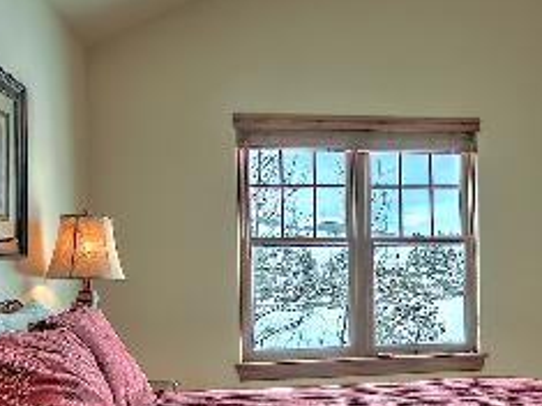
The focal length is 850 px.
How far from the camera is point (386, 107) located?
5.00 meters

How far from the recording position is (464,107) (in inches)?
198

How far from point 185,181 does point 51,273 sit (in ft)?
4.31

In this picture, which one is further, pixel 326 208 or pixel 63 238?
pixel 326 208

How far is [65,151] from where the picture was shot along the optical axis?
4486 mm

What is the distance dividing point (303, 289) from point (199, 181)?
0.88m

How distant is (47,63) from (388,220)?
2112 mm

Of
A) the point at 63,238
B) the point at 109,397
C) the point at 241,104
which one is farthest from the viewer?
the point at 241,104

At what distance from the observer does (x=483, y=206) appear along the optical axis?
16.5ft

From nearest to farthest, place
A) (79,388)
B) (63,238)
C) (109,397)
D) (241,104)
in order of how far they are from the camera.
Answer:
(79,388) < (109,397) < (63,238) < (241,104)

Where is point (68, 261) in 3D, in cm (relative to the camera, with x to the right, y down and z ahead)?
(-88, 26, 384)

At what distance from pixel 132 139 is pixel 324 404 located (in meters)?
2.64

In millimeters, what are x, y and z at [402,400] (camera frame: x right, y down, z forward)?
(434, 650, 2739)

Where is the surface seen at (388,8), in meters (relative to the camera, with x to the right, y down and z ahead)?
(0.70, -1.14, 5.05)

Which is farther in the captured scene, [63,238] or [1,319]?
[63,238]

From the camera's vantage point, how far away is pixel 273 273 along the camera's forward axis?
16.5 feet

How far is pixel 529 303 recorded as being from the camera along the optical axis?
16.4 feet

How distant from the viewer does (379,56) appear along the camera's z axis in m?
5.01

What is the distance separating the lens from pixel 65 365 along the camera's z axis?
77.4 inches

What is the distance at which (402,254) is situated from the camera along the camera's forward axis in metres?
5.11

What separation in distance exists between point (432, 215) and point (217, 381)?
1615mm

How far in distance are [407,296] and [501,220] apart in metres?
0.73
